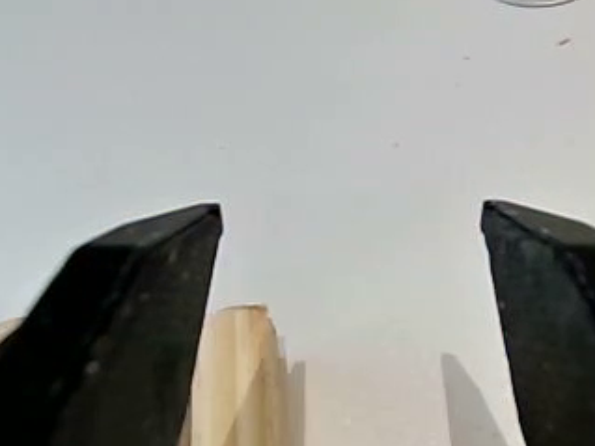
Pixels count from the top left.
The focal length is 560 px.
does the surface at (306, 97) sit further than 100 mm away from the lens
yes
Could you estimate how far the surface at (403, 13) is from the camera? A rough figure will do.
253 mm
What is the true 3D distance from the surface at (323, 349) to the surface at (467, 413)? A rough figure will do.
48 mm
Tell me the distance from the viewpoint to the surface at (301, 349). A rough figure will do.
190 mm
